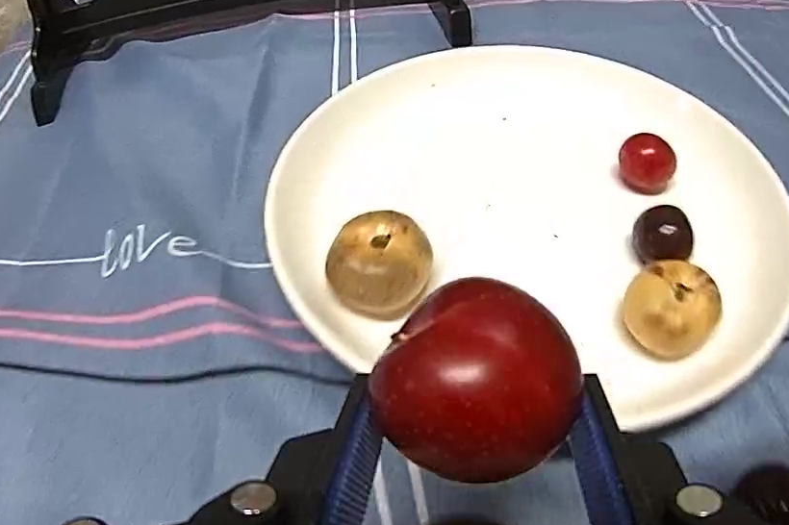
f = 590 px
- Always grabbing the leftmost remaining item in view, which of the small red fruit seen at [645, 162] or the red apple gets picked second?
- The small red fruit.
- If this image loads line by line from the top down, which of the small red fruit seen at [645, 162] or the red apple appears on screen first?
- The small red fruit.
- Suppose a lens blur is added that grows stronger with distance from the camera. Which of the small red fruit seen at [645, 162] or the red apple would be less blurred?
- The red apple.
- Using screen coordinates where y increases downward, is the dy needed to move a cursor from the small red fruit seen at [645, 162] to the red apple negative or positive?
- Positive.
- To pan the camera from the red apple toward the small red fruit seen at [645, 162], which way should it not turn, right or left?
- Left.
